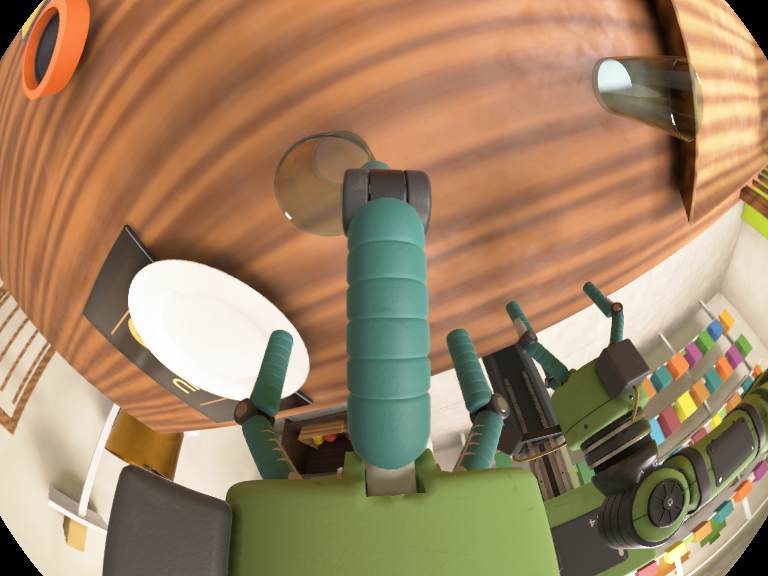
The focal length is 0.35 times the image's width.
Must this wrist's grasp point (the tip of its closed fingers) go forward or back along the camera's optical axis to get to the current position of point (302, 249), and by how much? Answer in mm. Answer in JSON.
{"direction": "forward", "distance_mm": 127}

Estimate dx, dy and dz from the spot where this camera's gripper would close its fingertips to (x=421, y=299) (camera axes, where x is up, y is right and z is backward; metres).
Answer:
(0.002, 0.012, 0.090)

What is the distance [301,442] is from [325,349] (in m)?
2.321

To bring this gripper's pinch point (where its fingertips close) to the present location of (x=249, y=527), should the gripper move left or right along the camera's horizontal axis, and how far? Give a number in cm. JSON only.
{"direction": "left", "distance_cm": 1.6}

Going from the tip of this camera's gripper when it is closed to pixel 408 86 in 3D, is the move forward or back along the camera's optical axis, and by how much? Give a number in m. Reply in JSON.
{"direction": "forward", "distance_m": 0.041}

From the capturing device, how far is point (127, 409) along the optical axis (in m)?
0.544

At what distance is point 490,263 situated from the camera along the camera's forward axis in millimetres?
281

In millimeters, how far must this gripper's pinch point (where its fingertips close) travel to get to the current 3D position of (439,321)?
217

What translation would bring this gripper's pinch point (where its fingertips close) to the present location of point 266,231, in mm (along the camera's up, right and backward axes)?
(59, -109, -112)

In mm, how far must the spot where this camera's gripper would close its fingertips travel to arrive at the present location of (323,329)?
214

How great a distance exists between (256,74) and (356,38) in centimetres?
8.5

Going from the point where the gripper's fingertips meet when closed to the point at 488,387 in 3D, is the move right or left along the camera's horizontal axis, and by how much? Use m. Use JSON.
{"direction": "right", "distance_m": 0.057}

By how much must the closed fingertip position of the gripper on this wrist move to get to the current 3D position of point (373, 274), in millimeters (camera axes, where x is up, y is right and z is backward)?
(6, 5, 91)

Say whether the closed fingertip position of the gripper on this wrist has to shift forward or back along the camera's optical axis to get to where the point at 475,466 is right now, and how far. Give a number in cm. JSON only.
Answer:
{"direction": "back", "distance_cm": 5.3}

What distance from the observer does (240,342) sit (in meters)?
0.316

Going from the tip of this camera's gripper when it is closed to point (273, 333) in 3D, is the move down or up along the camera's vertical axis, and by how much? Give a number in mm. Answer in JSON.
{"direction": "down", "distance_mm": 21}

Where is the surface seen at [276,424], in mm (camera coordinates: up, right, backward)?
(-1319, -1038, -2229)

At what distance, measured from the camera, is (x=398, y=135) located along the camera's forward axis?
0.648 ft

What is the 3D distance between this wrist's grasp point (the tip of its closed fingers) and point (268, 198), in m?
0.161

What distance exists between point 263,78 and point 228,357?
34.8 cm
